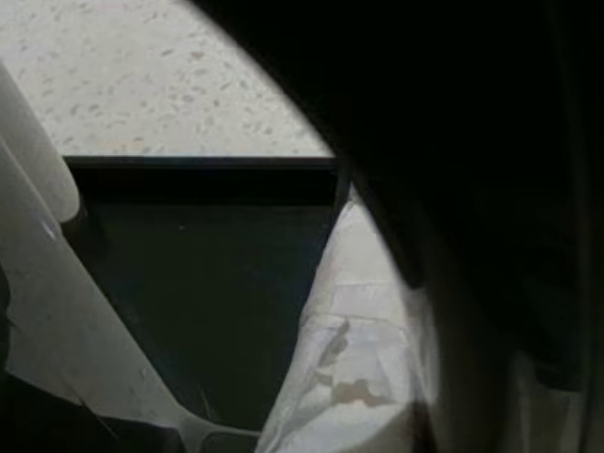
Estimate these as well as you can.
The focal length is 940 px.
[INFO] measured depth of the surface at [64, 21]: 34.2 centimeters.
[INFO] true distance the surface at [64, 21] to the surface at [323, 202]: 13.2 centimeters.
[INFO] the surface at [135, 264] distance from viewpoint: 27.0 centimeters.
[INFO] farther object (the surface at [138, 106] | the surface at [323, 202]): The surface at [138, 106].
